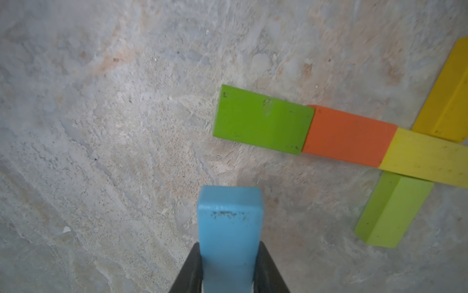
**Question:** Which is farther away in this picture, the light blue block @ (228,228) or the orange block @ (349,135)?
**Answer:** the orange block

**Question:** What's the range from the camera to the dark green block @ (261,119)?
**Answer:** 10.6 centimeters

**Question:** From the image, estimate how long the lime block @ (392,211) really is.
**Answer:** 6.3 centimeters

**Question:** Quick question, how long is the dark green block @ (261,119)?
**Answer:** 6.2 centimeters

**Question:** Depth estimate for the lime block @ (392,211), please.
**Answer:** 13.6 centimeters

